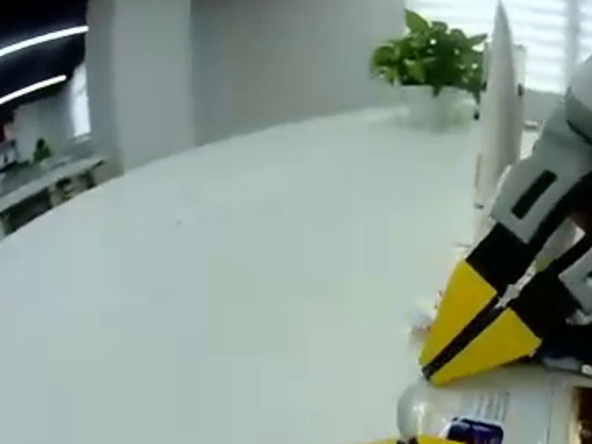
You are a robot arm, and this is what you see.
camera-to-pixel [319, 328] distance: 182 mm
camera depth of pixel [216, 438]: 125 mm
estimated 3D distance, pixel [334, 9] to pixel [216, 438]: 2902 mm
